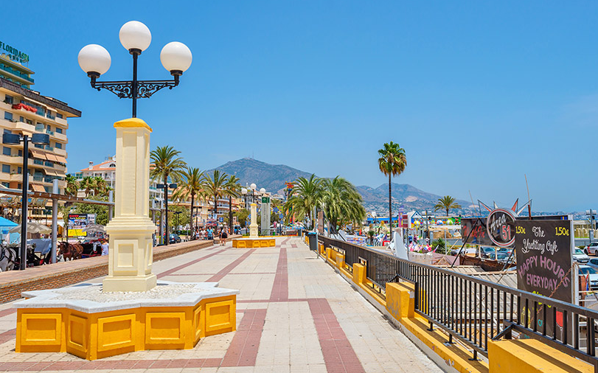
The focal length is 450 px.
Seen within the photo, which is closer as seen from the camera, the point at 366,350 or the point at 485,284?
the point at 485,284

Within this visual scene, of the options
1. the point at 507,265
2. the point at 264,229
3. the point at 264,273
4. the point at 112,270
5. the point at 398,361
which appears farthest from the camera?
the point at 264,229

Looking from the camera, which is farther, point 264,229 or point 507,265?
point 264,229

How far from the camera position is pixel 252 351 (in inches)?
250

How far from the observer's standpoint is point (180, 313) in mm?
6307

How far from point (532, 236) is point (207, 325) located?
18.2 ft

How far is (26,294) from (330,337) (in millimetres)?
4698

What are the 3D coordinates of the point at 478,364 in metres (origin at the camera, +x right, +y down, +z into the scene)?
(1.98, 1.96, 4.93)

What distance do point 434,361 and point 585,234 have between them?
5017cm

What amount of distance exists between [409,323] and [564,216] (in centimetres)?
447

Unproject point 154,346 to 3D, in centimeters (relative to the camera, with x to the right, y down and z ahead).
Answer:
(-204, 225, 630)

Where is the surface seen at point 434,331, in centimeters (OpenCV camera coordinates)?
(198, 212, 654)

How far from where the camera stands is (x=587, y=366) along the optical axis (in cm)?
315

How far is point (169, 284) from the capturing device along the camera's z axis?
26.4 feet

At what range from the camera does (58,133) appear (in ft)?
222

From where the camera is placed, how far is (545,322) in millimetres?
3905

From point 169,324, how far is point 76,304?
126cm

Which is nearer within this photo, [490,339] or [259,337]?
[490,339]

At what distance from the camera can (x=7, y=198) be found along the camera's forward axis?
142 ft

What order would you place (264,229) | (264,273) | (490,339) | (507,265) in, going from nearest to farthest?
(490,339)
(264,273)
(507,265)
(264,229)

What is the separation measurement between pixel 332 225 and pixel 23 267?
3461 centimetres

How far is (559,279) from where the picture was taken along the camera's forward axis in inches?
265

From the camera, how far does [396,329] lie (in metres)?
7.64
